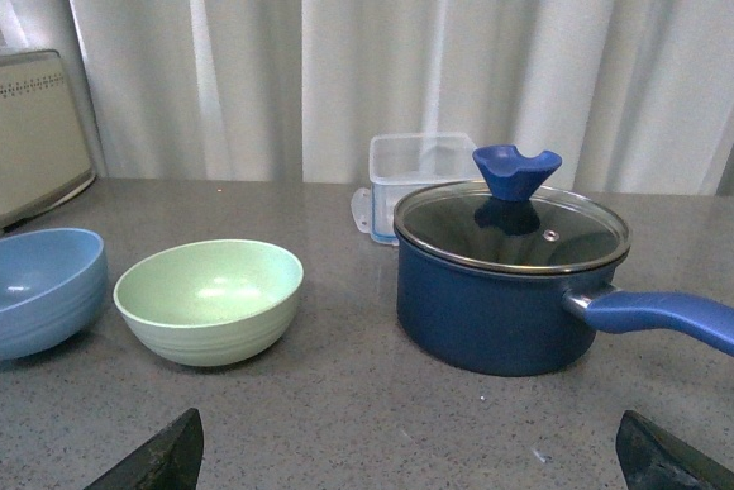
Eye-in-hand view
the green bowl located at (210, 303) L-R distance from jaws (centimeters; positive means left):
13.2
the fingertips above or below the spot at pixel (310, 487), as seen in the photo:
above
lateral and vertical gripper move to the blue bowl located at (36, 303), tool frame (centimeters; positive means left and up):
[21.6, -8.8]
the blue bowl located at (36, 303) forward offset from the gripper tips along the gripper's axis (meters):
0.204
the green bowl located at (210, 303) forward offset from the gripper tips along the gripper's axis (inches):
11.4
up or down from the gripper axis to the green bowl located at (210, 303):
down
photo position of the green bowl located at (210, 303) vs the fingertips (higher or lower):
higher
